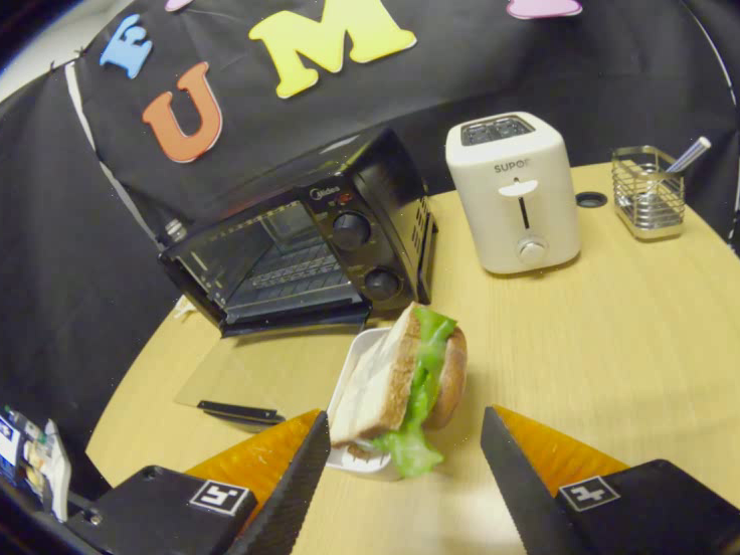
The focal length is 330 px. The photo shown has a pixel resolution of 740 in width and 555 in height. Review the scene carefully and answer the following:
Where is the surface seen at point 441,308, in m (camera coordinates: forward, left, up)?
(0.346, -0.078, -0.038)

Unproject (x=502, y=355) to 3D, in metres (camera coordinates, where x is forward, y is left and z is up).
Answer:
(0.263, -0.117, -0.079)

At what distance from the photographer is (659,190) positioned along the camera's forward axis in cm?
23.2

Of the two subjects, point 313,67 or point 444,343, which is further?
point 313,67

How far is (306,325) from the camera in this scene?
0.419 metres

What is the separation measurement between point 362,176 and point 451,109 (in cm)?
42.0

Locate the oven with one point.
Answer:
(309, 235)

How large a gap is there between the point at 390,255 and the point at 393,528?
0.904ft

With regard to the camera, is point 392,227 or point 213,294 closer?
point 392,227

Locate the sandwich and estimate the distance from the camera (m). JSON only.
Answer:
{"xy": [404, 376], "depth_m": 0.168}

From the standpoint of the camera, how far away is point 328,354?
37.3cm

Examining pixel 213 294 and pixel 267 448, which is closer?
pixel 267 448

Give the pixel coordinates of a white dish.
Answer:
[381,469]

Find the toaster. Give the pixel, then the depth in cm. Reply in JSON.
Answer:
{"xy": [514, 192], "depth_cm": 25.9}

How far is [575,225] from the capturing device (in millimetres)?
283

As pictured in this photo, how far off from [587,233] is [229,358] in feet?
1.795

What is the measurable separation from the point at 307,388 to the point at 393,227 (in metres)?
0.219

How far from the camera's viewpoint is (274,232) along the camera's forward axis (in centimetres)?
57.2

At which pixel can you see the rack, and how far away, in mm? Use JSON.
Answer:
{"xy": [649, 192], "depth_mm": 246}

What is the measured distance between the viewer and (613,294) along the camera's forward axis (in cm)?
25.2

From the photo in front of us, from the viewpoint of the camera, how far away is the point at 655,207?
246mm

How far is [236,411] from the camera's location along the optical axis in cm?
28.6

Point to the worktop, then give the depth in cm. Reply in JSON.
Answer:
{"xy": [630, 321], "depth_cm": 22.0}
